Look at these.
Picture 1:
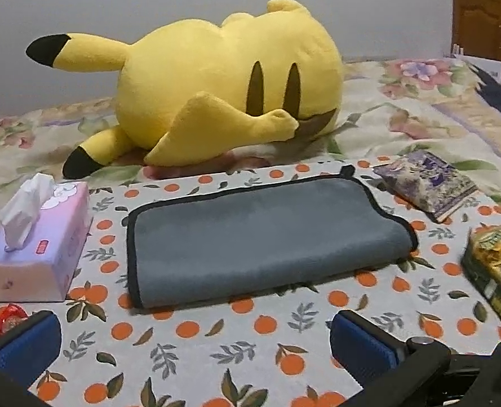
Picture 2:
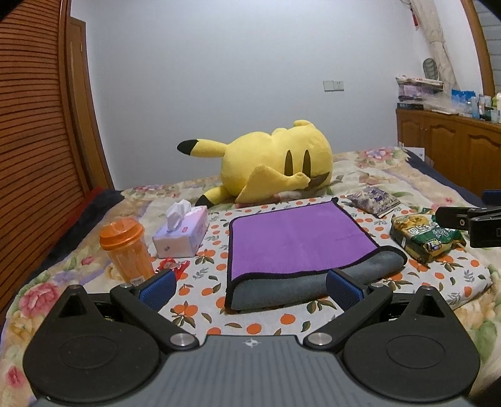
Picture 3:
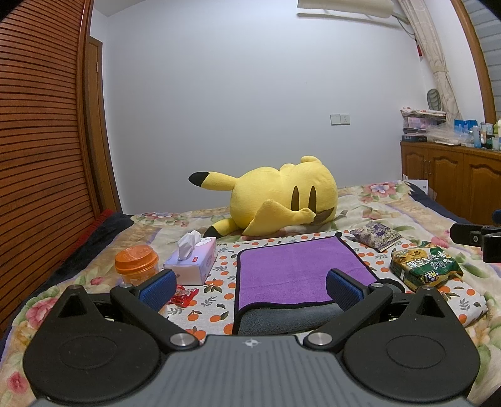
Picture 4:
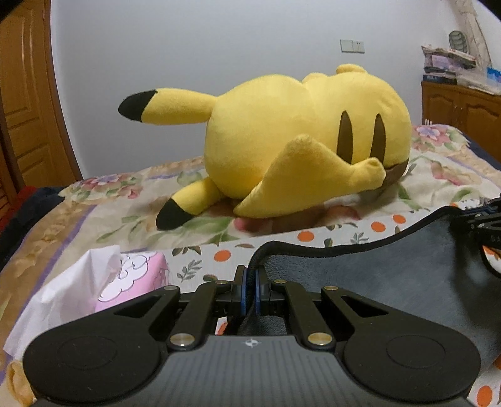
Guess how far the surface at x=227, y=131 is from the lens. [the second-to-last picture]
Approximately 1738 millimetres.

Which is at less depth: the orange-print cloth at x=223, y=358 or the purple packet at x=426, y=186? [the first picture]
The orange-print cloth.

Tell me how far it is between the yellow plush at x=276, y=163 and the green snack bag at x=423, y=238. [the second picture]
My estimate is 499 millimetres.

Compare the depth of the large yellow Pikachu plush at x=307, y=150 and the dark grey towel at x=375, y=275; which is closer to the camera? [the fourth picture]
That's the dark grey towel.

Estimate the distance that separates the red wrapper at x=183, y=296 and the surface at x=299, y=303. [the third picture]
Around 236 millimetres.

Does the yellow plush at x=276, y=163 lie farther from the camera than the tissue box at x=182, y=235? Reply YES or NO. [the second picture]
YES

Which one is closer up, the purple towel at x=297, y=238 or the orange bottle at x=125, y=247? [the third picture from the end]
The orange bottle, I think.

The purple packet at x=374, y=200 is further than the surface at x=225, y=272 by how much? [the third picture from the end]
By about 118 millimetres.

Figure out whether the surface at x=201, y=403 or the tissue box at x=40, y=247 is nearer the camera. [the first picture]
The surface at x=201, y=403.

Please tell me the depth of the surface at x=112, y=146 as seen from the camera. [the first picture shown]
I'd estimate 687 millimetres.

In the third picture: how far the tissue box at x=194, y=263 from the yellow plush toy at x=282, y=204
~384 millimetres

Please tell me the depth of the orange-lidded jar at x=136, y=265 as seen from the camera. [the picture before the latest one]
Roughly 347 millimetres from the viewpoint.

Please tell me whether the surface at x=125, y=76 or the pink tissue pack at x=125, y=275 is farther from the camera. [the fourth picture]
I think the surface at x=125, y=76.

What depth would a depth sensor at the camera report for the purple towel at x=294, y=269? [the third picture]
Around 520 millimetres.

